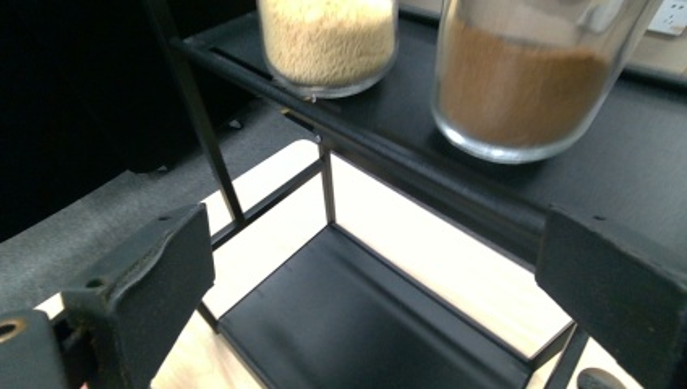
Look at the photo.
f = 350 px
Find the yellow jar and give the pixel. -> column 328, row 41
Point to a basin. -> I don't see any basin in this image.
